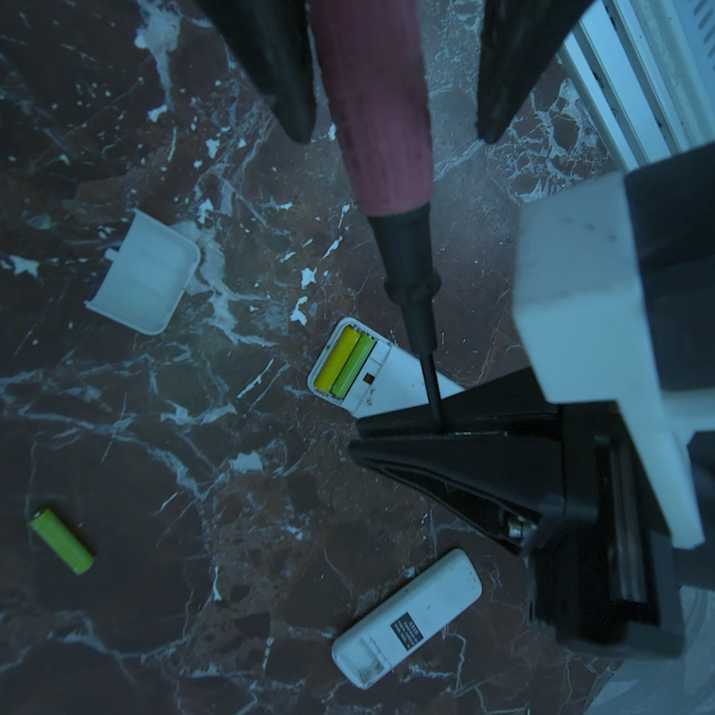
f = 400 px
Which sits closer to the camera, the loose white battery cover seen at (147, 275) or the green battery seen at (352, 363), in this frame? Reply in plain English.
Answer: The loose white battery cover is nearer the lens.
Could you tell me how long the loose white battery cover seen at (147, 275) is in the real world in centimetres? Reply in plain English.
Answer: I'd put the loose white battery cover seen at (147, 275) at 5.7cm.
